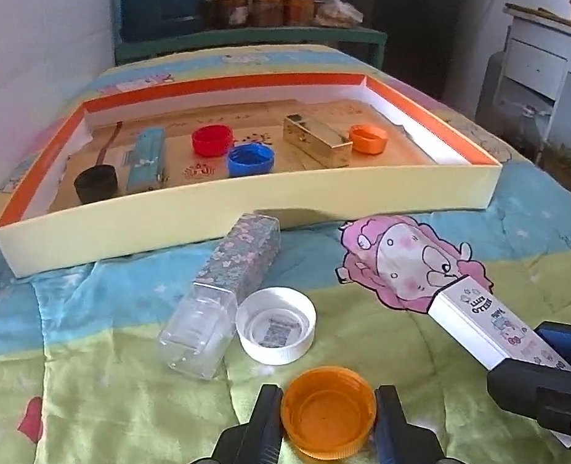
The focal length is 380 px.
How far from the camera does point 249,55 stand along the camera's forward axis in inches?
26.05

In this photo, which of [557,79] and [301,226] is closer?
[301,226]

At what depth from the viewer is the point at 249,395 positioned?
126 millimetres

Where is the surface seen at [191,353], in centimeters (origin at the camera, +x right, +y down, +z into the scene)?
(-3.5, 4.3, 13.0)

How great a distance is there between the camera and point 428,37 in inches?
77.70

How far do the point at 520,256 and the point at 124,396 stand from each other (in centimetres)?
21.5

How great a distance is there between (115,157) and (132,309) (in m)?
0.163

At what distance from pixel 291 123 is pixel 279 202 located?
0.111 meters

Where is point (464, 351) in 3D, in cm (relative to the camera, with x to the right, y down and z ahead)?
(7.3, 4.8, 13.8)

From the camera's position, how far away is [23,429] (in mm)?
106

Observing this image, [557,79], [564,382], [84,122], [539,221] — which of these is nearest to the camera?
[564,382]

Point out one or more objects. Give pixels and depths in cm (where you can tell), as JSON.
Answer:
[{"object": "orange-rimmed tray", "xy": [246, 196], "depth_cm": 18.4}, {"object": "clear patterned box", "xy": [224, 288]}, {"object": "gold box", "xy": [316, 140], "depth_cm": 26.1}, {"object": "orange cap", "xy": [329, 418], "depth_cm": 11.2}, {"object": "white cap", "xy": [276, 325], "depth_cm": 14.4}]

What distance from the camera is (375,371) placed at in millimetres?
132

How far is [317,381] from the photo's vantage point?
0.116 metres

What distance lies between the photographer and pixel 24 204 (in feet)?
0.636

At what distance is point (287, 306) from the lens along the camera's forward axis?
14.8 cm

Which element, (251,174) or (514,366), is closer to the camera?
(514,366)

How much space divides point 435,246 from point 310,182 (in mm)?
75
